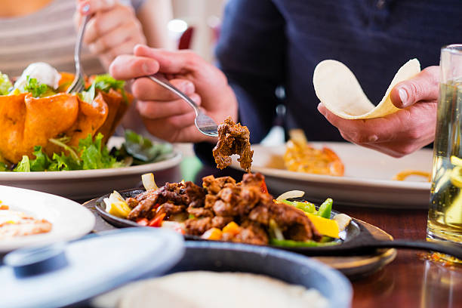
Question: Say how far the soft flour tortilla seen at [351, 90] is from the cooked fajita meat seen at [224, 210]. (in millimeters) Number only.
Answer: 307

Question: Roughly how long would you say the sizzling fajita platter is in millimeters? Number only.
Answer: 283

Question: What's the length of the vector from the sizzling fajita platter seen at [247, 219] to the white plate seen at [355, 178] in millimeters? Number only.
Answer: 261

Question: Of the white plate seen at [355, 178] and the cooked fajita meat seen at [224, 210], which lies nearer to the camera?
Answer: cooked fajita meat

